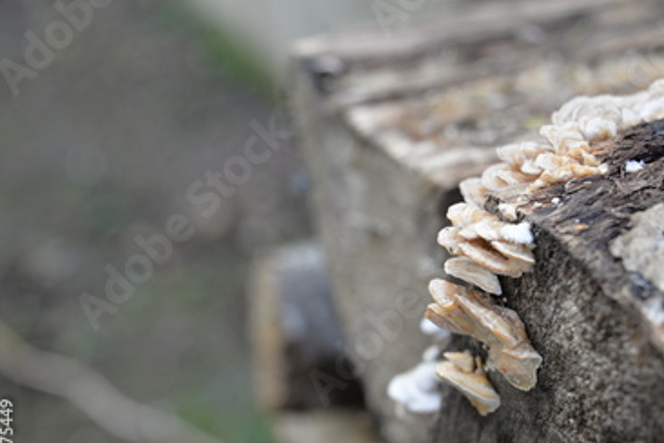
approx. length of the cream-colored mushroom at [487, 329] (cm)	3
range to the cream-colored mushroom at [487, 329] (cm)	30
